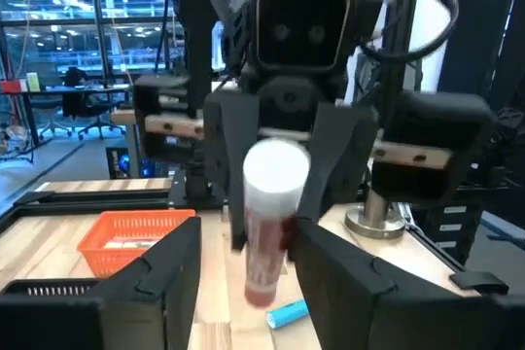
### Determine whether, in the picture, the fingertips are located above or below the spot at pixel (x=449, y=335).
The fingertips appear above the spot at pixel (x=449, y=335) in the picture.

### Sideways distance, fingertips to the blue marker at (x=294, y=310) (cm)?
7.3 centimeters to the right, more or less.

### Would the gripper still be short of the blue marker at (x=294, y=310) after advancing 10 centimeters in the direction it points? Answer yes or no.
yes

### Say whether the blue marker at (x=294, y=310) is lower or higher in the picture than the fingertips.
In the picture, the blue marker at (x=294, y=310) appears lower than the fingertips.

